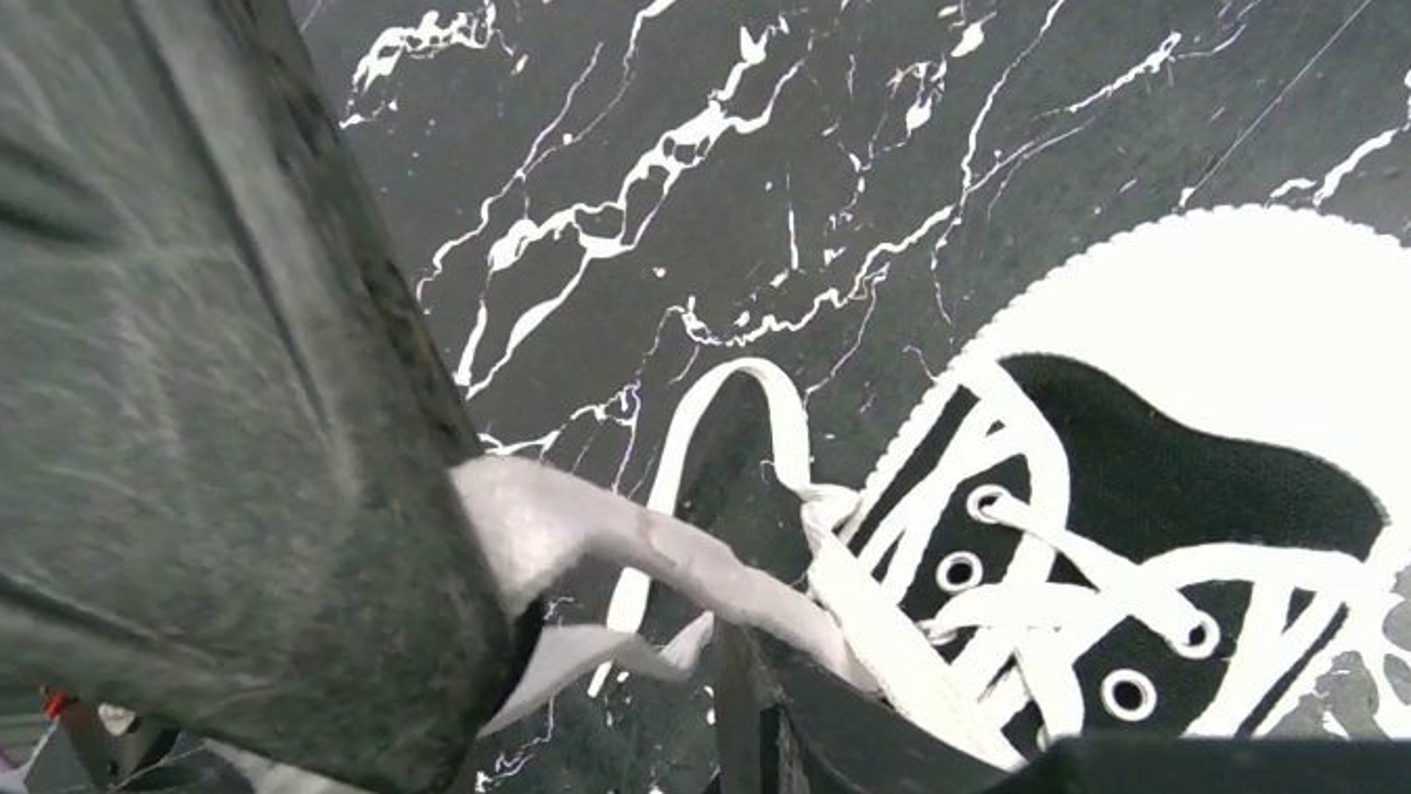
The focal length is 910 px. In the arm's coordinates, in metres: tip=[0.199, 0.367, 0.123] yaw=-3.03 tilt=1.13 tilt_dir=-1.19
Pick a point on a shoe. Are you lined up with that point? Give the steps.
Shoe: pixel (1200, 457)
Spot straight below the gripper: (804, 636)
Gap right in the picture ≈ 0.092 m
Gap up in the picture ≈ 0.028 m
Picture right, in the arm's axes = (cos(yaw), sin(yaw)) = (cos(-3.03), sin(-3.03)) = (-0.994, -0.111)
Picture up, in the arm's axes = (-sin(yaw), cos(yaw)) = (0.111, -0.994)
Move = gap right · picture right + gap up · picture up = 0.092 · (-0.994, -0.111) + 0.028 · (0.111, -0.994) = (-0.088, -0.038) m
Goal = tip + move = (0.199, 0.367) + (-0.088, -0.038) = (0.111, 0.329) m
Distance to move = √((-0.088)² + (-0.038)²) = 0.096 m
Lined up (within 0.02 m)? 0.096 ≥ 0.02, so no
